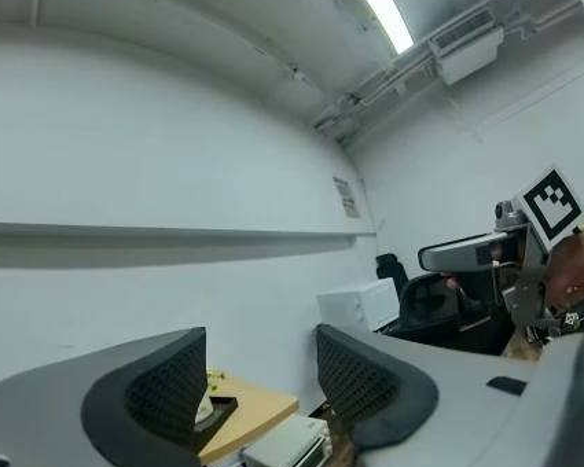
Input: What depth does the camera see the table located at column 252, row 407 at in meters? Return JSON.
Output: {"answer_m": 0.59}
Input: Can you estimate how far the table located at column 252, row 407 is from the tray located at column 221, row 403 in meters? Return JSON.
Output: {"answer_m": 0.11}
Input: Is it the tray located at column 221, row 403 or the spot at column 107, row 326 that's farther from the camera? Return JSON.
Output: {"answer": "spot at column 107, row 326"}
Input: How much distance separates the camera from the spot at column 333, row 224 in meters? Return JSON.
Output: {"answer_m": 2.16}
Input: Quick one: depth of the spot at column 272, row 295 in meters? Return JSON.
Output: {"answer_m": 1.48}
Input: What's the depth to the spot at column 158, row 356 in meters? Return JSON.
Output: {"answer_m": 0.07}
